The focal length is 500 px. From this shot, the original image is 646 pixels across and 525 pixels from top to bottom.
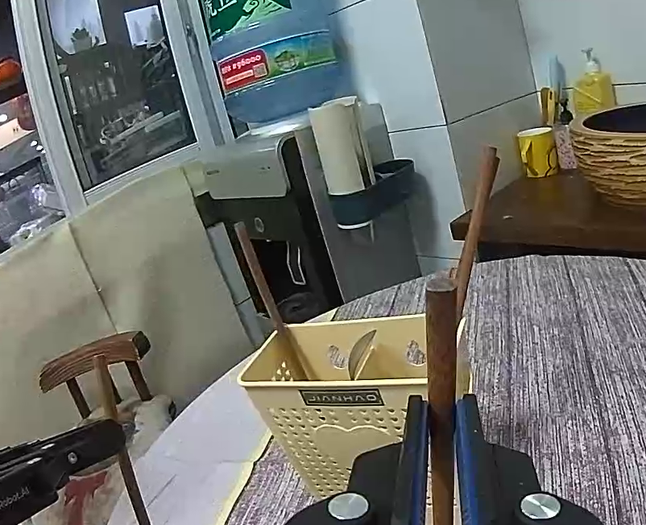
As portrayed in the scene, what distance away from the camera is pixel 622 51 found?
0.904 metres

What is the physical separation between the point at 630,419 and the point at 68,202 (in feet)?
3.474

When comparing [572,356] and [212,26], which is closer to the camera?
[572,356]

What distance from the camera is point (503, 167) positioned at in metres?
1.040

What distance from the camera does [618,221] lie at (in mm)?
695

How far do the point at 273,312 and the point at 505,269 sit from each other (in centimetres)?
42.4

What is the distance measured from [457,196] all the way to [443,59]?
11.08 inches

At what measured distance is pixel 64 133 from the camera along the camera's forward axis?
0.952m

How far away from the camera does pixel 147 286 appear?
107.1 centimetres

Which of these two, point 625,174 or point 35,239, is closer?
point 625,174

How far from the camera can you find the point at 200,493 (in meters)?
0.445

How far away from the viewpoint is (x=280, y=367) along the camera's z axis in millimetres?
356

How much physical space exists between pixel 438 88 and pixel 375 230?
31.6 cm

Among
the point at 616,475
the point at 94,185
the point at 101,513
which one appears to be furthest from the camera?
the point at 94,185

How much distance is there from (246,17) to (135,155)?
0.422 m

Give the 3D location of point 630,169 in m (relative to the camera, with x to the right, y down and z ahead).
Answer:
(0.463, -0.151, 0.647)

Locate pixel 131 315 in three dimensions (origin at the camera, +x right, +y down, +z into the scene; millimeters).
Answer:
(-432, 110, 1047)

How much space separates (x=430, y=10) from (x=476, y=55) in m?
0.164

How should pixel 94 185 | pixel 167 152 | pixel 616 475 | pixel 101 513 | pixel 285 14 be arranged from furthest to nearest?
pixel 167 152
pixel 94 185
pixel 285 14
pixel 101 513
pixel 616 475

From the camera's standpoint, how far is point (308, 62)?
92.6 centimetres

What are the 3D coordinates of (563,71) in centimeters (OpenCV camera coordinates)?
(55.8, -47.8, 103.8)

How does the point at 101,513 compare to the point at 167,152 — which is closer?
the point at 101,513

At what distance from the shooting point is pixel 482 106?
98.2 centimetres
